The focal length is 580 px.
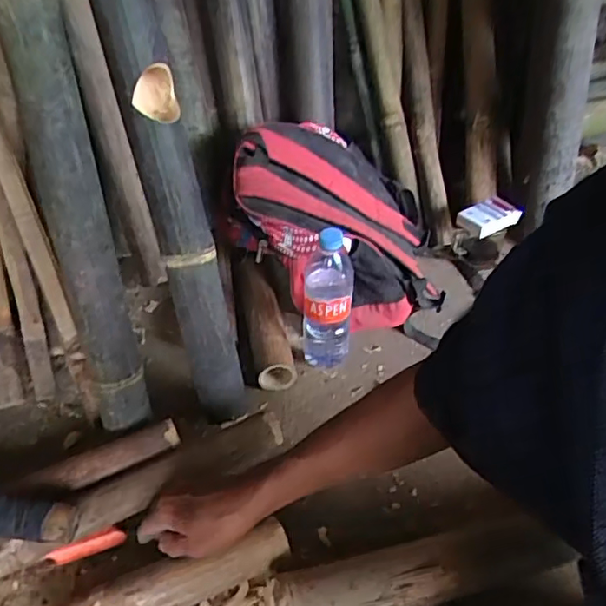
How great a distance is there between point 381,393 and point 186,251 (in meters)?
0.299

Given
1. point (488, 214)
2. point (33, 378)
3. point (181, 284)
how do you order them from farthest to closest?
1. point (488, 214)
2. point (33, 378)
3. point (181, 284)

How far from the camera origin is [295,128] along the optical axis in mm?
983

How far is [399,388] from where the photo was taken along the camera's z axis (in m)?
0.520

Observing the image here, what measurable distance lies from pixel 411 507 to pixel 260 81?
79.1 centimetres

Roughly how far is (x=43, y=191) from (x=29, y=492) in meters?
0.325

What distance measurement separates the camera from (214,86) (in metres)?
0.998

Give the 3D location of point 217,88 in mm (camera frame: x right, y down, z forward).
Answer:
(-147, -369, 1006)

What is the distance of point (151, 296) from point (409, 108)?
0.599 meters

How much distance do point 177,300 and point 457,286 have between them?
0.508 meters

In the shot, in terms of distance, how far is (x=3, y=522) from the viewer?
0.602m

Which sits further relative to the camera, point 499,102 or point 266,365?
point 499,102

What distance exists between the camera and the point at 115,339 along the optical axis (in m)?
0.681

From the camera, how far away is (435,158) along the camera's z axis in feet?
3.511

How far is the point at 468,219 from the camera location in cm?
98.9

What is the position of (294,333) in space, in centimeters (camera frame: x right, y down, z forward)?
(-1.3, 5.0, 94.7)

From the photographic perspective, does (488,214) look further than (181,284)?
Yes

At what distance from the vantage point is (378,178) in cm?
105.0

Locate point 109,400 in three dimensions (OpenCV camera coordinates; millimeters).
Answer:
(-237, 120, 717)

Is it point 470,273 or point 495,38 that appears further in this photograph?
point 495,38

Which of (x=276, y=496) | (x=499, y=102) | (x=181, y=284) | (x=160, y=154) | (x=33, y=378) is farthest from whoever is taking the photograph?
(x=499, y=102)

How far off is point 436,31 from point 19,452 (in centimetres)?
104.7

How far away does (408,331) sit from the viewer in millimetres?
925
